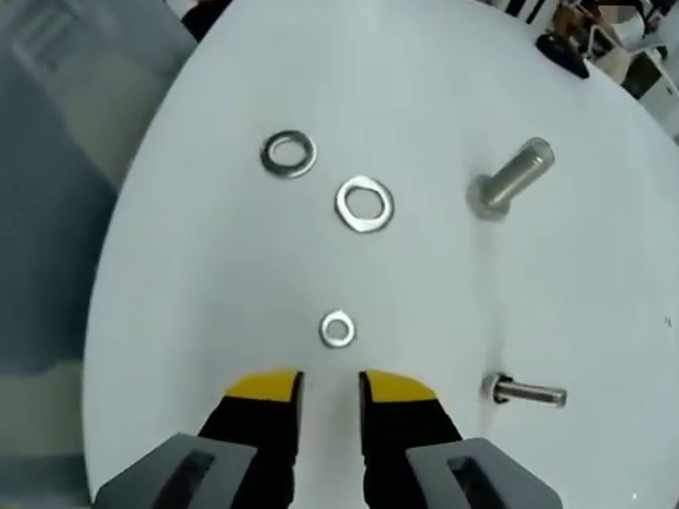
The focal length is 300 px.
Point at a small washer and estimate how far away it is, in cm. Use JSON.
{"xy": [338, 329], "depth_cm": 15.0}
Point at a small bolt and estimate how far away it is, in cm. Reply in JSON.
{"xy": [527, 392], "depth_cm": 10.6}
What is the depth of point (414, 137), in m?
0.192
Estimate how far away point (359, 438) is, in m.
0.131
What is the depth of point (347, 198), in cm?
17.4
